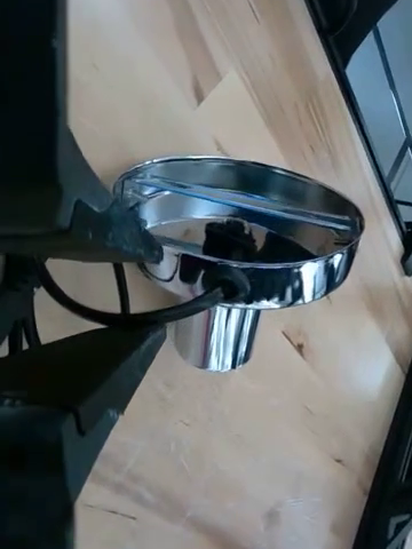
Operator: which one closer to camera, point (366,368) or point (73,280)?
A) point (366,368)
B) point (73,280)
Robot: B) point (73,280)
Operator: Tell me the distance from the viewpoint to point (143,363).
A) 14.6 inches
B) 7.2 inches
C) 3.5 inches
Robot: C) 3.5 inches
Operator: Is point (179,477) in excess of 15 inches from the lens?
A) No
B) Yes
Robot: A) No
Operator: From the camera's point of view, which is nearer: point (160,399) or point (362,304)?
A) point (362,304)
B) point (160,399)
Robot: B) point (160,399)
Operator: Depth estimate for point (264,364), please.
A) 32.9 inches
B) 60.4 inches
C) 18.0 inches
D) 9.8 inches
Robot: D) 9.8 inches
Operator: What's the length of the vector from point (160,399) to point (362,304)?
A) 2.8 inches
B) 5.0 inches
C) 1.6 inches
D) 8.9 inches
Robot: D) 8.9 inches
